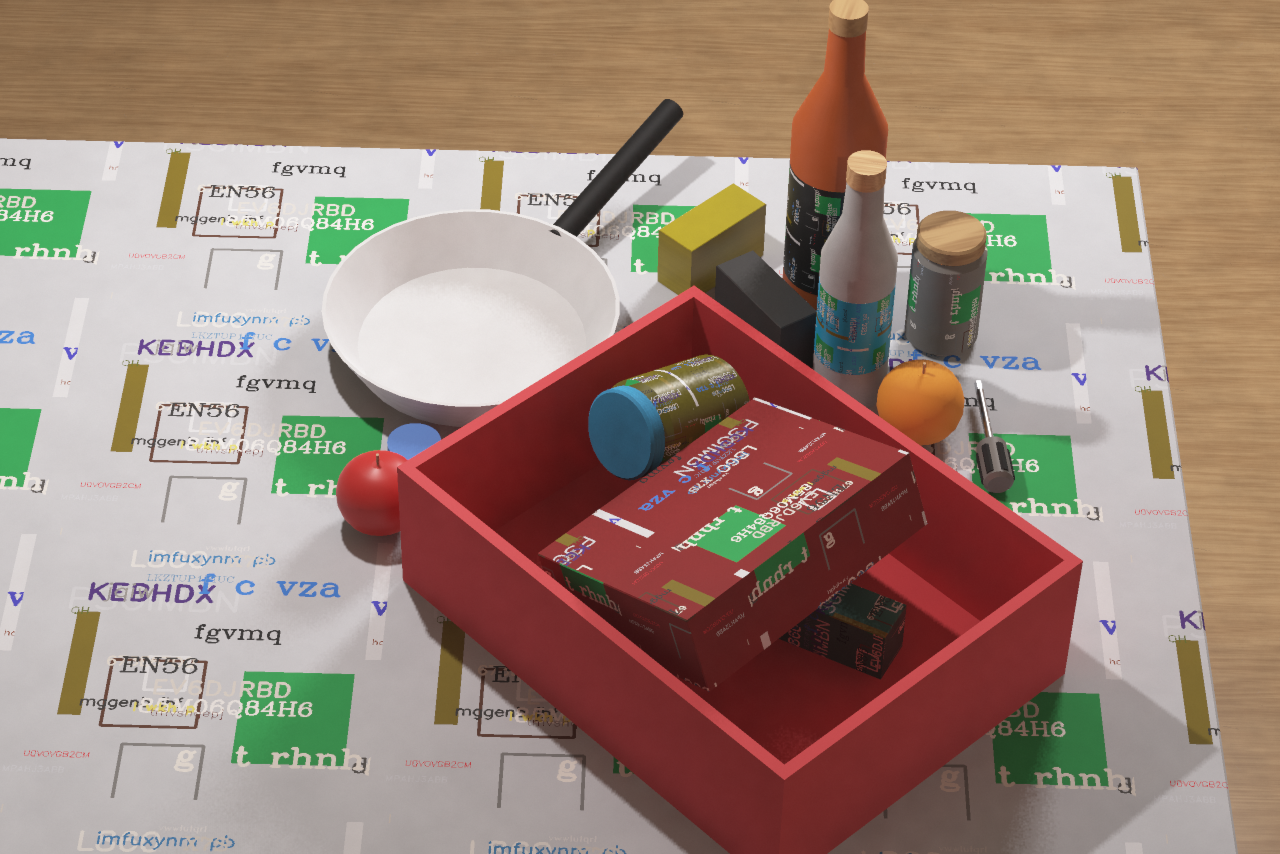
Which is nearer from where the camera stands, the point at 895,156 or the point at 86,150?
the point at 86,150

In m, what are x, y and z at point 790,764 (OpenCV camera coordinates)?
(0.100, 0.225, 2.112)

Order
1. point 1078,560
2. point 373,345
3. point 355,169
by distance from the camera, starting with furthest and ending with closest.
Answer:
point 355,169
point 373,345
point 1078,560

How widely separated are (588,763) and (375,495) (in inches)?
10.86

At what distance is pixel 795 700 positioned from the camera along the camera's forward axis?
230.8 centimetres

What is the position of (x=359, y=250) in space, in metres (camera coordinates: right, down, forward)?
(-0.230, -0.145, 2.602)

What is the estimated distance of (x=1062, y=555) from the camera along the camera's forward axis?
225.6cm

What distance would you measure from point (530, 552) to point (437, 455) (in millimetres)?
134

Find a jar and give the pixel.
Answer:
(946, 283)

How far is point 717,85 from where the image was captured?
163.05 inches

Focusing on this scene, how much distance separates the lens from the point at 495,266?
2647 mm

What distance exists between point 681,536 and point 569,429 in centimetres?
22.3

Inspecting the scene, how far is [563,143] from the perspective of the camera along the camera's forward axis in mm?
4049

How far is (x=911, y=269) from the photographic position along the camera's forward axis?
2546 millimetres

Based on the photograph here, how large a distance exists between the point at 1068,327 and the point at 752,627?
551 mm

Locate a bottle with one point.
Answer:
[857, 286]

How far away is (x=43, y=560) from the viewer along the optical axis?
94.58 inches

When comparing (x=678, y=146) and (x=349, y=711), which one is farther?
(x=678, y=146)

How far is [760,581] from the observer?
2.18 meters
